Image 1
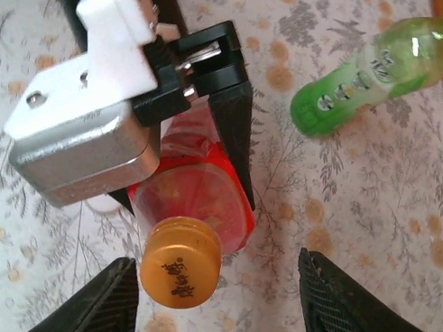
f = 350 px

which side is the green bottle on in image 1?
right
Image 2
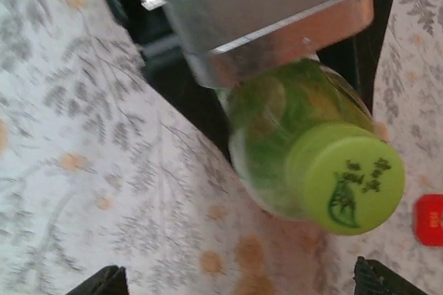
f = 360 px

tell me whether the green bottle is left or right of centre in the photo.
right
